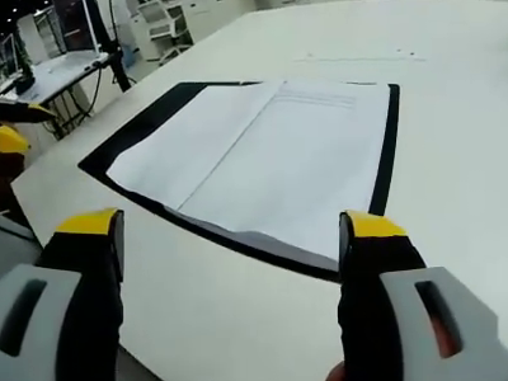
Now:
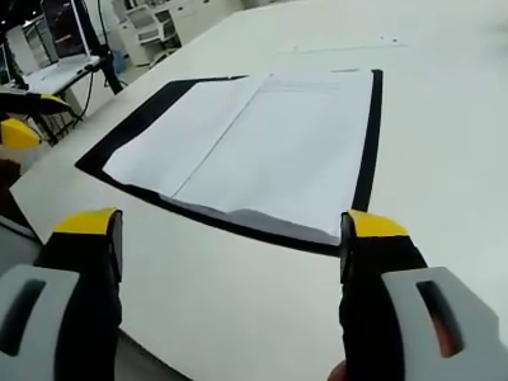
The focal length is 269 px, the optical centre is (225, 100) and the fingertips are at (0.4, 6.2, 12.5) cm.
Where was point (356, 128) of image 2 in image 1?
[371, 146]
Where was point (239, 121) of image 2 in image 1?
[250, 130]
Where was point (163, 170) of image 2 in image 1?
[169, 179]
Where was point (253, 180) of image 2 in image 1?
[262, 197]
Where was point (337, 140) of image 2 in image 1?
[351, 158]
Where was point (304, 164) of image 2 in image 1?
[316, 183]
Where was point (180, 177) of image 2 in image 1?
[187, 188]
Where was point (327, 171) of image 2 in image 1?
[339, 193]
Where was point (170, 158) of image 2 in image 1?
[177, 165]
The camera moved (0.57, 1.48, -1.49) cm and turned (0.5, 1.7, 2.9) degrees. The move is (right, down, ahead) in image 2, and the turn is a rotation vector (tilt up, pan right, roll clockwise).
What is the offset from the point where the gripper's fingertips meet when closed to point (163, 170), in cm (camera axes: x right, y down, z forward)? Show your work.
Match in image 1: (169, 179)
Lens distortion: small
Corrected for the turn = (169, 179) rotated by (-0.5, -1.7, -2.9) degrees = (165, 185)
Disparity in y = 185 − 170 = 15 px
Pixels from centre = 185 − 100 = 85 px
Depth = (focal length × move down − pixels from centre × move ahead) ÷ disparity = (269 × 1.48 − 85 × (-1.49)) ÷ 15 = (398.12 − (-126.65)) ÷ 15 = 524.77 ÷ 15 = 35.0 cm
Right of the camera ≈ -8.5 cm
Down from the camera ≈ 9.6 cm
From the fingertips = (right, down, depth) − fingertips = (-8.5, 9.6, 35.0) − (0.4, 6.2, 12.5) = (-8.9, 3.4, 22.5) cm
Would the fingertips close on that exact spot? no
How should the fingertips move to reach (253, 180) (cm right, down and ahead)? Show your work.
Match in image 1: (262, 197)
Lens distortion: too large to triangulate
Depth ≈ 27.2 cm
Right of the camera ≈ 2.9 cm
Down from the camera ≈ 8.4 cm
From the fingertips = (right, down, depth) − fingertips = (2.9, 8.4, 27.2) − (0.4, 6.2, 12.5) = (2.5, 2.2, 14.7) cm
Would the fingertips close on that exact spot? no
